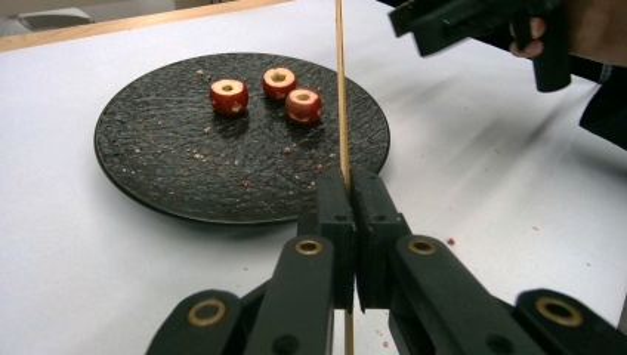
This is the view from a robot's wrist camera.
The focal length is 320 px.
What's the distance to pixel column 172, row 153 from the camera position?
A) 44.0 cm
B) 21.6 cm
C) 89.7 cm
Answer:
B)
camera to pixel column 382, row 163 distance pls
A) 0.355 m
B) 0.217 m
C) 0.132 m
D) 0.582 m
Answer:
B)
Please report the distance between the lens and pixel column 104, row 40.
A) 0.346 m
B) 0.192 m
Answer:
A)
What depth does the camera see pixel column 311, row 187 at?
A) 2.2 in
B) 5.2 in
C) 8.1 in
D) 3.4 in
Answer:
C)
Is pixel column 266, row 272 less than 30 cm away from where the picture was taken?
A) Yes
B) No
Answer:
A)
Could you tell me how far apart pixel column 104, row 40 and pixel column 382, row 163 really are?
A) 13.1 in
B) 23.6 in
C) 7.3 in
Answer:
A)
